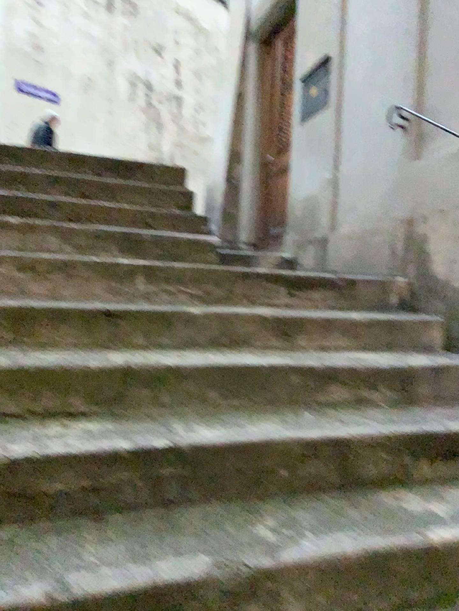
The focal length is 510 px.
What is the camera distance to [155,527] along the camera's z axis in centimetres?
111

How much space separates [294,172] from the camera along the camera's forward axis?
3625 mm

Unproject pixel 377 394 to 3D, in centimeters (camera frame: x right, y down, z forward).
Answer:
(57, 36, 194)

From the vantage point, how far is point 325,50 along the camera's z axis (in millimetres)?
3715

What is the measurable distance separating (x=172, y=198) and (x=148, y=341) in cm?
153

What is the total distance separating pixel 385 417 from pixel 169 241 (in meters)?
1.29

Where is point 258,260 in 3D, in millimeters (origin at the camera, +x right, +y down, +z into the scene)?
(143, -187, 2451)

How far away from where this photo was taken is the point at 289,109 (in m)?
3.90

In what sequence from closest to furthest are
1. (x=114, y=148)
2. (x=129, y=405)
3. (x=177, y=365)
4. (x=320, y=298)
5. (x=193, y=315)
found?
(x=129, y=405), (x=177, y=365), (x=193, y=315), (x=320, y=298), (x=114, y=148)

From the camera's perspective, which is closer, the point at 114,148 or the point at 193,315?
the point at 193,315

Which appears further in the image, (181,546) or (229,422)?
(229,422)

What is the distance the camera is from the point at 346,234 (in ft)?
10.5

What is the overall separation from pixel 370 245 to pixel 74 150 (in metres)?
1.98

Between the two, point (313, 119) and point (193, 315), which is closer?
point (193, 315)

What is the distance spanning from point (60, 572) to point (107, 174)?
7.94 ft

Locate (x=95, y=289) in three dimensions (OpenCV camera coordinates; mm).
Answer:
(-504, -38, 1927)

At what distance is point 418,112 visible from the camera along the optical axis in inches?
100

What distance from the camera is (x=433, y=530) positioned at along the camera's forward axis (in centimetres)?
135

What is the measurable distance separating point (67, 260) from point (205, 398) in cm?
85

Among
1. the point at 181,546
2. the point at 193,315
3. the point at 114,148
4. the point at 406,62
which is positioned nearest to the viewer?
the point at 181,546

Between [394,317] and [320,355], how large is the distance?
514 mm

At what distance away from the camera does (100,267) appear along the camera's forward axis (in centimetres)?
210

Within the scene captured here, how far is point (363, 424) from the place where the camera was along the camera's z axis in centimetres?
165
